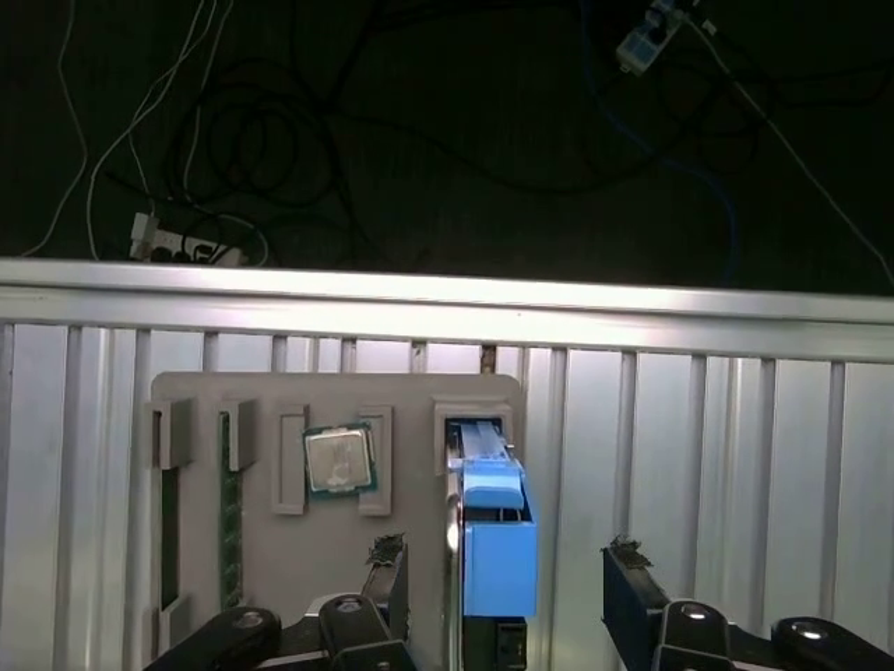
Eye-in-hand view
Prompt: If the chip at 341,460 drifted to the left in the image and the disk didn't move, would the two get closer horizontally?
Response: no

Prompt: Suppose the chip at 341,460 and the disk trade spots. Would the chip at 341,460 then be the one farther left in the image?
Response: no

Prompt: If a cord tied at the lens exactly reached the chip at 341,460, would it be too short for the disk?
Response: no

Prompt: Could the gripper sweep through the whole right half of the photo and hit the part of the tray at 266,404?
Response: no

